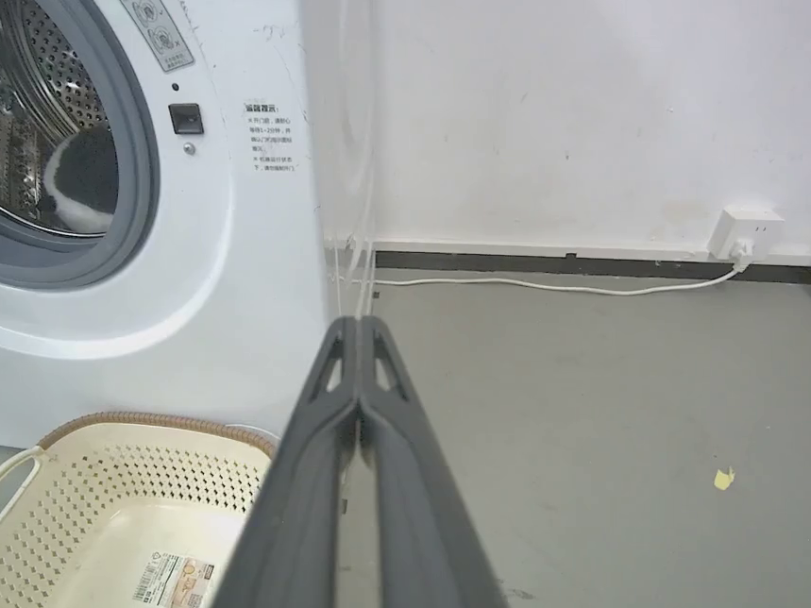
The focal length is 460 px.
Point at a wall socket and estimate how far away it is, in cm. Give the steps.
Pixel: (750, 224)
Edges: (715, 232), (780, 236)
Span in the image = sqrt((780 - 715)^2 + (236 - 232)^2) = 65 px
Real span ≈ 11.1 cm
Distance from the camera = focal length * real span / span in the image = 460 * 11.1 / 65 = 78.6 cm
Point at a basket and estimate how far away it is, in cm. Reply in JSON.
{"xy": [91, 568], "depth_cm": 53.8}
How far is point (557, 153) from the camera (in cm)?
80.5
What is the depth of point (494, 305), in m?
0.889
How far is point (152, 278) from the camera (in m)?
0.438
